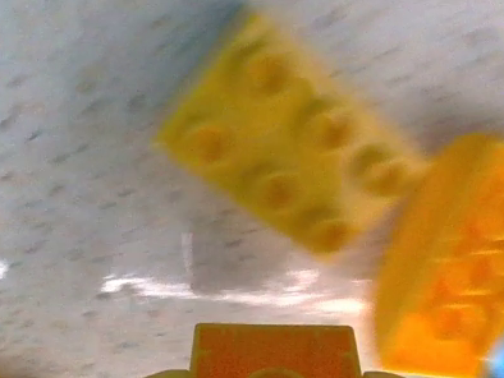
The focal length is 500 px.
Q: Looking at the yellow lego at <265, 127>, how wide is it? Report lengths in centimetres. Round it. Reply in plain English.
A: That'd be about 3 centimetres.
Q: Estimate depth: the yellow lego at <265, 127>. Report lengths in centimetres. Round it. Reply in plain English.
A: About 9 centimetres from the camera.
